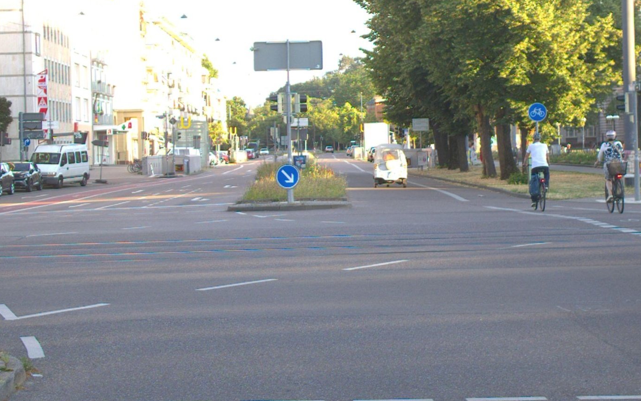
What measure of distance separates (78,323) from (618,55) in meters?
48.6

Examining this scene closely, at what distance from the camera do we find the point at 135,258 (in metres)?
23.0

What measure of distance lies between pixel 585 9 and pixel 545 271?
41.3m

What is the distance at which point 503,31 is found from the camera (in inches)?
2346

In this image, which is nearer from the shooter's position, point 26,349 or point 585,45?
point 26,349

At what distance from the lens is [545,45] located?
56.4 m

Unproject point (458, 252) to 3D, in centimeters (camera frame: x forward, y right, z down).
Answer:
(2243, 193, 72)

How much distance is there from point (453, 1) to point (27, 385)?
52581mm

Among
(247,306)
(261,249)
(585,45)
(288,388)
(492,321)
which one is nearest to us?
(288,388)

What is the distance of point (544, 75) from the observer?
6028 cm

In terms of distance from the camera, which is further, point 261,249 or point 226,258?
point 261,249

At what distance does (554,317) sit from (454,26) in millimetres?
45226

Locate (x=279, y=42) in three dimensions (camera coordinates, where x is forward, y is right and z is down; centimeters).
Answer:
(4608, -117, -454)

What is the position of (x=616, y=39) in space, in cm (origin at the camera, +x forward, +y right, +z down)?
(6061, 1125, -606)

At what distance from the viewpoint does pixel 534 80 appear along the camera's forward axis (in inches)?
2273

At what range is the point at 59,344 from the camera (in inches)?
519

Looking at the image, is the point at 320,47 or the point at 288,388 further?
the point at 320,47

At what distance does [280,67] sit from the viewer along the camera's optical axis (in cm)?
4621

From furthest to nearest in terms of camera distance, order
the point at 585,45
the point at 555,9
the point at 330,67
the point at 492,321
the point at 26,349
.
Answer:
1. the point at 585,45
2. the point at 555,9
3. the point at 330,67
4. the point at 492,321
5. the point at 26,349

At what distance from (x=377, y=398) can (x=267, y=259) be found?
1204 centimetres

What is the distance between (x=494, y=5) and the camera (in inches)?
2343

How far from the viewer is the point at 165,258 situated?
22.8 m

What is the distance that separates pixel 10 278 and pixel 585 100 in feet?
140
